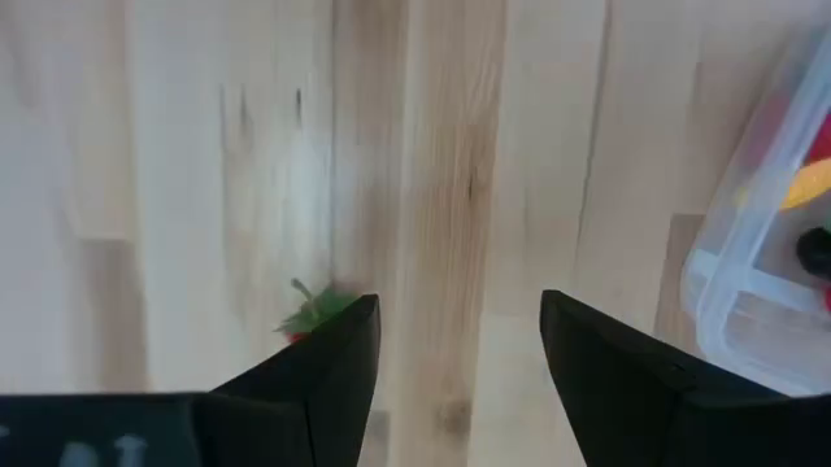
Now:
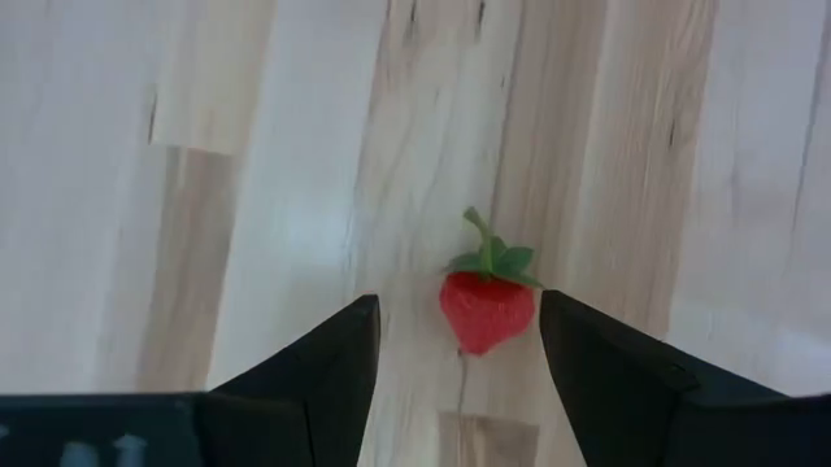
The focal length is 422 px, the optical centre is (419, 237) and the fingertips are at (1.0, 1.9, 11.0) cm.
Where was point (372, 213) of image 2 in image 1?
[241, 273]
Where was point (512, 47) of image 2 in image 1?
[328, 127]
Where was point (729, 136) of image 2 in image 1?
[519, 180]
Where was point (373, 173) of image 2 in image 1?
[237, 241]
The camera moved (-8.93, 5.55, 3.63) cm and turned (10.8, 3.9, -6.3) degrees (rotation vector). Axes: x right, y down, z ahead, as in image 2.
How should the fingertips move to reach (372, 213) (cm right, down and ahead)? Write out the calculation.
In image 1: (241, 273)
Lens distortion: small
With the camera's turn undone = (241, 273) rotated by (-10.8, -3.9, 6.3) degrees = (192, 335)
Disparity in x = 192 - 372 = -180 px
Pixels from centre = 192 - 419 = -227 px
Depth = (focal length · move right - pixels from centre · move ahead) / disparity = (422 · (-8.93) - (-227) · 3.63) / (-180) = (-3768.46 - (-824.01)) / (-180) = -2944.45 / (-180) = 16.4 cm
Right of the camera = (x - centre x) · depth / focal length = (372 - 419) · 16.4 / 422 = -1.8 cm
Down from the camera = (y - centre y) · depth / focal length = (213 - 237) · 16.4 / 422 = -0.9 cm
From the fingertips = (right, down, depth) - fingertips = (-1.8, -0.9, 16.4) - (1.0, 1.9, 11.0) = (-2.8, -2.8, 5.4) cm
Between the fingers? no
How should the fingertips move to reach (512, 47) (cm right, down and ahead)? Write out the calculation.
In image 1: (328, 127)
Lens distortion: small
With the camera's turn undone = (328, 127) rotated by (-10.8, -3.9, 6.3) degrees = (309, 197)
Disparity in x = 309 - 512 = -203 px
Pixels from centre = 309 - 419 = -110 px
Depth = (focal length · move right - pixels from centre · move ahead) / disparity = (422 · (-8.93) - (-110) · 3.63) / (-203) = (-3768.46 - (-399.3)) / (-203) = -3369.16 / (-203) = 16.6 cm
Right of the camera = (x - centre x) · depth / focal length = (512 - 419) · 16.6 / 422 = 3.7 cm
Down from the camera = (y - centre y) · depth / focal length = (47 - 237) · 16.6 / 422 = -7.5 cm
From the fingertips = (right, down, depth) - fingertips = (3.7, -7.5, 16.6) - (1.0, 1.9, 11.0) = (2.7, -9.4, 5.6) cm
Between the fingers? no
